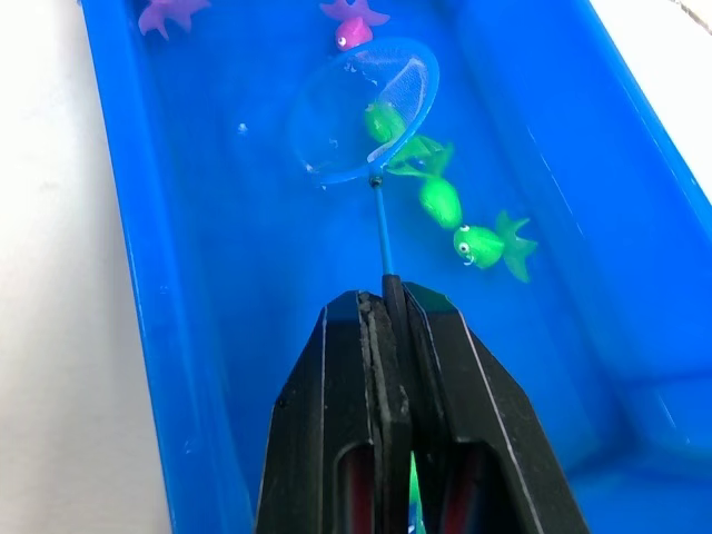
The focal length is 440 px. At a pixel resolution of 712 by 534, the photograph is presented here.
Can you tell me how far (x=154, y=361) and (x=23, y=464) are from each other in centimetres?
7.6

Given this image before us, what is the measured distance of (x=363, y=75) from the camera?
0.180m

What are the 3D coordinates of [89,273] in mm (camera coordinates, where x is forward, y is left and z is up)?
(159, 98, -4)

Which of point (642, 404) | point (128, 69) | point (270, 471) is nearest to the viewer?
point (270, 471)

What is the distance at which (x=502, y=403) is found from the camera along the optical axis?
2.41 inches

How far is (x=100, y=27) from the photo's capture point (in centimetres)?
13.5

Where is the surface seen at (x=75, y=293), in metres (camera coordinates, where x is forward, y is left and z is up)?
(0.155, 0.101, -0.011)

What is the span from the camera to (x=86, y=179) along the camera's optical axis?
17.1 cm

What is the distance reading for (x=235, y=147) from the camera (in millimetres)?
181

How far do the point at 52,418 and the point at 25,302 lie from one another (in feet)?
0.138

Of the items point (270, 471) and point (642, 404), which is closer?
point (270, 471)

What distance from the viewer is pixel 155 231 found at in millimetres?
113

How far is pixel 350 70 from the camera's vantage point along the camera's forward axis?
183 mm

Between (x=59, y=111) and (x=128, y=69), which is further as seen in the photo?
(x=59, y=111)

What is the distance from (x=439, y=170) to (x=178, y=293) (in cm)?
12.8

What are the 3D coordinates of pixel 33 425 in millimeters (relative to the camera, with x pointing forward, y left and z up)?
(138, 104, -52)

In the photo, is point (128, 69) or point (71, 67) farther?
point (71, 67)

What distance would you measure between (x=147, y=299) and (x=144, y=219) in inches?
0.89

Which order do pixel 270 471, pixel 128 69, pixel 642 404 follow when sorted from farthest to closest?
1. pixel 642 404
2. pixel 128 69
3. pixel 270 471

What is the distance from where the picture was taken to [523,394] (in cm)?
6.3

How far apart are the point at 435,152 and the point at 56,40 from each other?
17.5 cm

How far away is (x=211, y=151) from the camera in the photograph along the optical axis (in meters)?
0.178

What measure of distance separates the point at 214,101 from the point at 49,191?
0.241ft
